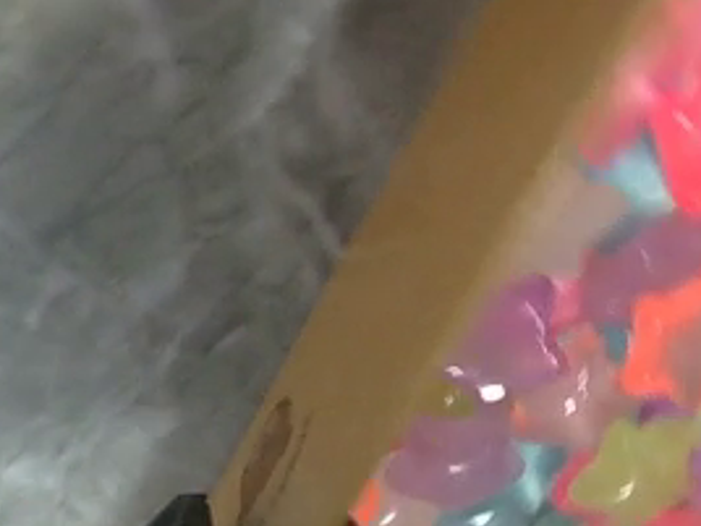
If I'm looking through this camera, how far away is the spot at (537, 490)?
169 millimetres.
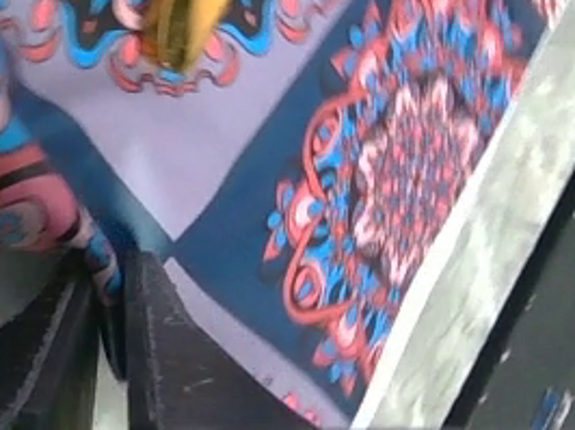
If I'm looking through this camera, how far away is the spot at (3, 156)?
121 millimetres.
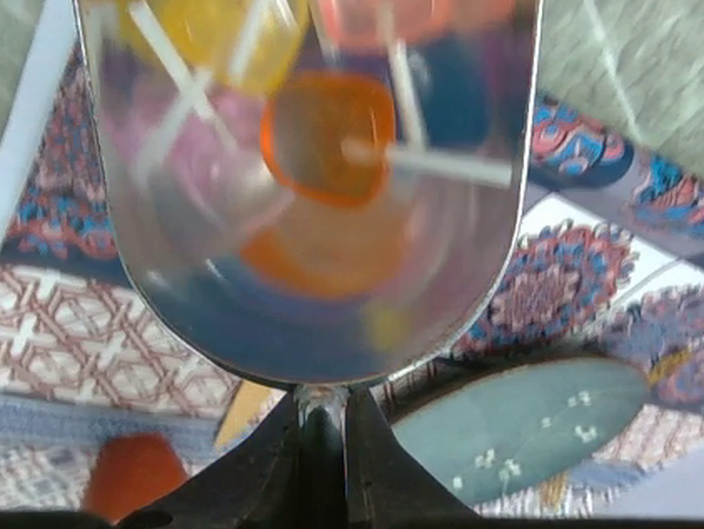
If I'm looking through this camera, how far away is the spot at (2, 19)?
180 millimetres.
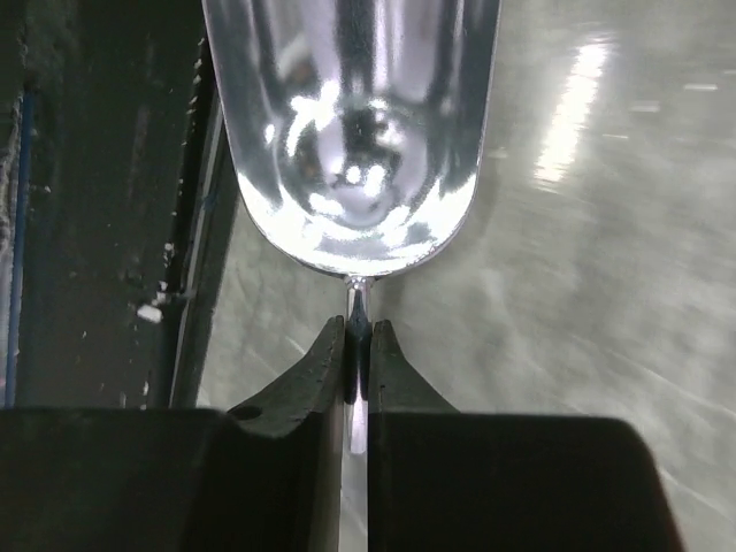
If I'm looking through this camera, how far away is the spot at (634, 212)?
141 millimetres.
